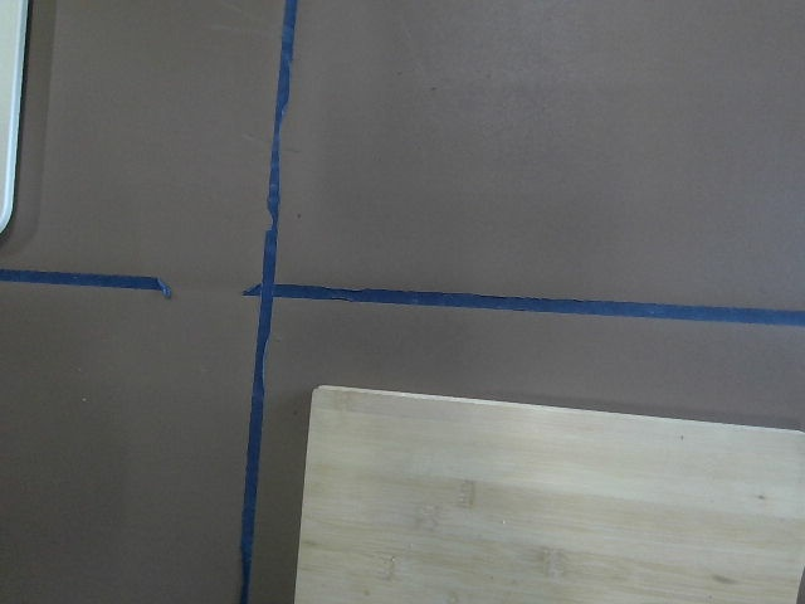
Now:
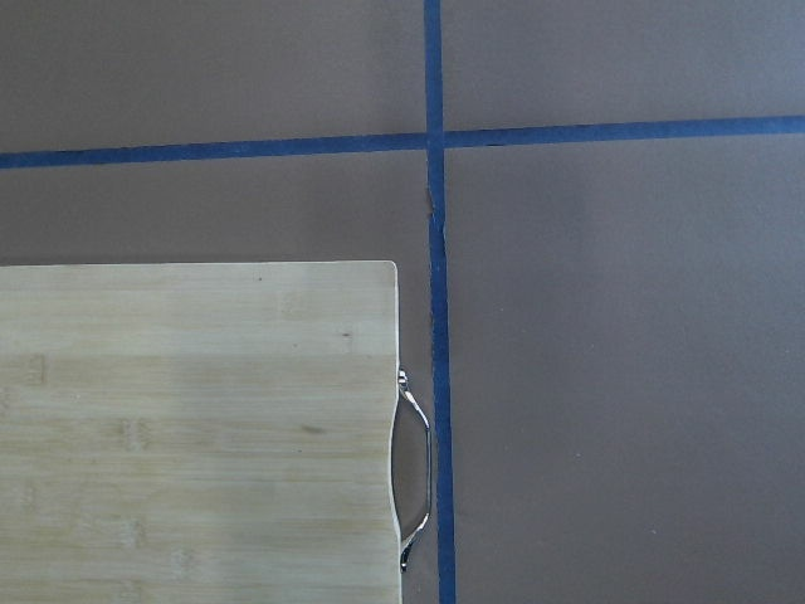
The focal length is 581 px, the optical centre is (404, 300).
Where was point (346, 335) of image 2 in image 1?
[761, 497]
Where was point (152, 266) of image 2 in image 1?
[578, 412]
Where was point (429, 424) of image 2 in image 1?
out of view
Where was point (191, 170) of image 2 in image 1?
[609, 325]
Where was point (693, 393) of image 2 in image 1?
out of view
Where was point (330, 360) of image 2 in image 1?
[744, 518]
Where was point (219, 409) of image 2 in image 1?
[635, 550]
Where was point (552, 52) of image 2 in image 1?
out of view
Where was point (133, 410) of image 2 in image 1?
[555, 541]
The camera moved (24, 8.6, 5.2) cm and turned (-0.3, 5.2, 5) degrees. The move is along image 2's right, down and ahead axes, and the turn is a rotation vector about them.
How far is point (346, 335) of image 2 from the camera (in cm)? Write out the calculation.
Same point in image 1: (761, 497)
Lens distortion: small
Without the rotation = (761, 497) rotated by (0.3, -5.2, -5) degrees = (706, 456)
Shift in x = 706 - 346 = 360 px
Pixels from centre = 706 - 404 = 302 px
Depth = (focal length * move right - pixels from centre * move ahead) / shift = (581 * 24 - 302 * 5.2) / 360 = (13944 - 1570.4) / 360 = 12373.6 / 360 = 34.4 cm
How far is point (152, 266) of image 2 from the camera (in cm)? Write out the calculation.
Same point in image 1: (578, 412)
Lens distortion: small
Without the rotation = (578, 412) rotated by (0.3, -5.2, -5) degrees = (530, 393)
Shift in x = 530 - 152 = 378 px
Pixels from centre = 530 - 404 = 126 px
Depth = (focal length * move right - pixels from centre * move ahead) / shift = (581 * 24 - 126 * 5.2) / 378 = (13944 - 655.2) / 378 = 13288.8 / 378 = 35.2 cm
